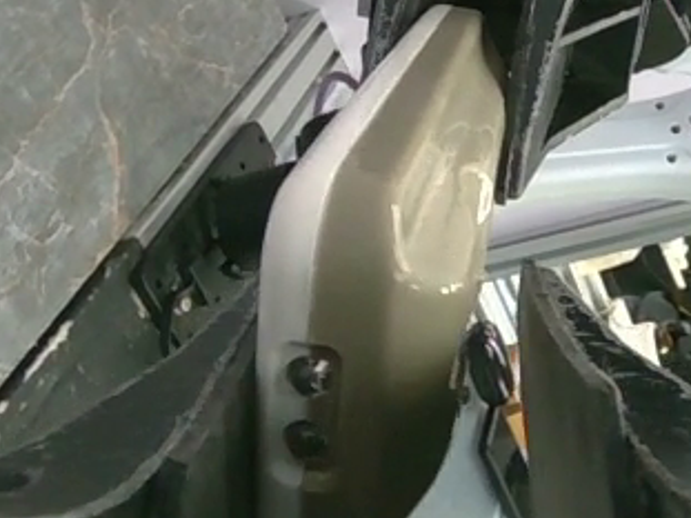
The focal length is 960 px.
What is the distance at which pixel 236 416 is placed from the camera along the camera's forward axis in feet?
0.329

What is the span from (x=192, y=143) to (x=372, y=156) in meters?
0.538

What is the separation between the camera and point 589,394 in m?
0.092

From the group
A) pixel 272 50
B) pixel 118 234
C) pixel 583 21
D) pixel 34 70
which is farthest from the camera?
pixel 272 50

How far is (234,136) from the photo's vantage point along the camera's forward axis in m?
0.687

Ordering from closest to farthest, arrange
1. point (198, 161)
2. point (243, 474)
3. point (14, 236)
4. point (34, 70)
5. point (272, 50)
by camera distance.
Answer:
1. point (243, 474)
2. point (14, 236)
3. point (34, 70)
4. point (198, 161)
5. point (272, 50)

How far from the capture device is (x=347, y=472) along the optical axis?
0.388 ft

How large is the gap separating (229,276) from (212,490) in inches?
21.29

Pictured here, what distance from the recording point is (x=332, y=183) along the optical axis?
0.116 m

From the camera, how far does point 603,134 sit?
55.7cm

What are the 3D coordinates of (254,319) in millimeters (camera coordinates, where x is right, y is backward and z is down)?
(-11, -121, 7)

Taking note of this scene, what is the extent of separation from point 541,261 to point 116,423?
0.868 metres

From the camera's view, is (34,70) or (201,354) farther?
(34,70)

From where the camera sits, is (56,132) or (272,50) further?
(272,50)

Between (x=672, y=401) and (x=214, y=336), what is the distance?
0.051m

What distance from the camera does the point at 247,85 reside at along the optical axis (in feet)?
2.411

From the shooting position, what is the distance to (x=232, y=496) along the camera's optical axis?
3.92 inches

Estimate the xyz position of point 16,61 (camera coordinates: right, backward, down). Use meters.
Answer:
(-0.172, -0.508, -0.105)

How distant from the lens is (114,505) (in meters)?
0.062

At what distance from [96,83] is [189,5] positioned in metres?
0.138

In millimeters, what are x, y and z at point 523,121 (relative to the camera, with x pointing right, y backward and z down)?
(35, -186, -27)

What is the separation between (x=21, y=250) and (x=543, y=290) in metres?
0.408

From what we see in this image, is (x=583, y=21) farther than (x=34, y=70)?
No
